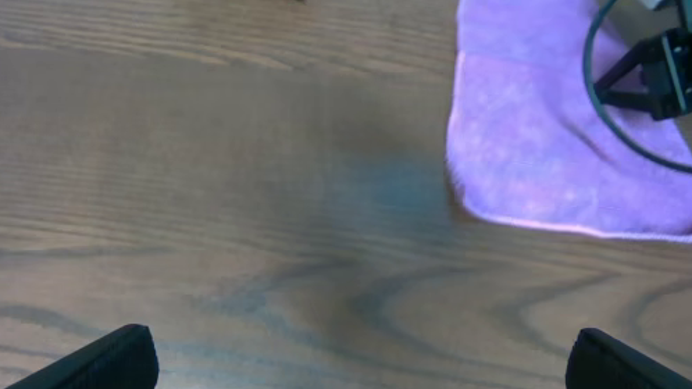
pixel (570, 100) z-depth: 41.9 cm
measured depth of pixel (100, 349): 8.0 cm
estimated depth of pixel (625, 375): 7.4 cm
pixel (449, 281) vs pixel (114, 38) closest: pixel (449, 281)
